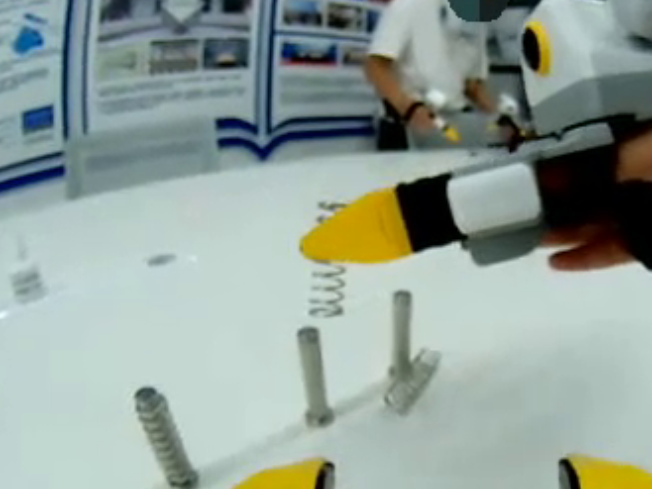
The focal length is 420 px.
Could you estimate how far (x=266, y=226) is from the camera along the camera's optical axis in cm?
58.8

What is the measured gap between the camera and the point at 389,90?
53.74 inches

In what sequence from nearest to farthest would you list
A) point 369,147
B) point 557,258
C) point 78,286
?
point 557,258
point 78,286
point 369,147

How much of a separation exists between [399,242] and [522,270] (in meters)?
0.315

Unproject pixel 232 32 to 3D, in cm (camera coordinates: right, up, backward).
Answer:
(-56.2, 112.0, -203.7)

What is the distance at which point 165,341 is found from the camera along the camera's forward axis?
0.315 meters

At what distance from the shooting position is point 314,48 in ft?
7.596

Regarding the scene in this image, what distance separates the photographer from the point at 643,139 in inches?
5.00

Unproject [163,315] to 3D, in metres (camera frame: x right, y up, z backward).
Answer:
(-0.149, -0.060, -0.355)

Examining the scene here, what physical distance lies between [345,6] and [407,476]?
2.660m

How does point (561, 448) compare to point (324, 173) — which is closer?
point (561, 448)

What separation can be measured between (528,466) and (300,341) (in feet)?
0.438

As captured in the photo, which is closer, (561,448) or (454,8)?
(561,448)

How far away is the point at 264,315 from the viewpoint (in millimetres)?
348

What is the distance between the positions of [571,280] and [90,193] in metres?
1.067

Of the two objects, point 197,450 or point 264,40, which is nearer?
point 197,450

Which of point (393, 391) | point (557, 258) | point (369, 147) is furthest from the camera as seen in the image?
point (369, 147)

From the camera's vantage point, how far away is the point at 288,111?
237.0 cm

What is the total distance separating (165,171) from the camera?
1.047 metres

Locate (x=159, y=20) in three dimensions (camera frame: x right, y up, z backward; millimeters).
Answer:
(-916, 1107, -1810)

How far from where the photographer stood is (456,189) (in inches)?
5.51

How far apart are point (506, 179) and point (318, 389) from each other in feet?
0.479

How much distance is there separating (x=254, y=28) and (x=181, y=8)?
0.443 meters
